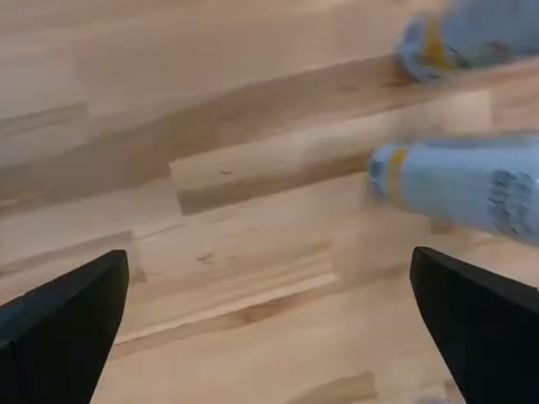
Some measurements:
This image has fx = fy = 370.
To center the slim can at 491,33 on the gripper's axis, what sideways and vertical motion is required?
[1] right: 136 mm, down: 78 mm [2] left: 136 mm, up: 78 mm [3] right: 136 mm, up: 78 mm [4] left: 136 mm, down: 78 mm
[3] right: 136 mm, up: 78 mm
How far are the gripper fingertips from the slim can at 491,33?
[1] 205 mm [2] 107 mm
[1] 205 mm
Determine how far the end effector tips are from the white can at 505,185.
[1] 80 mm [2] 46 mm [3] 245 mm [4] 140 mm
[4] 140 mm
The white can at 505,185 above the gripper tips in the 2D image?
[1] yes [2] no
[1] yes
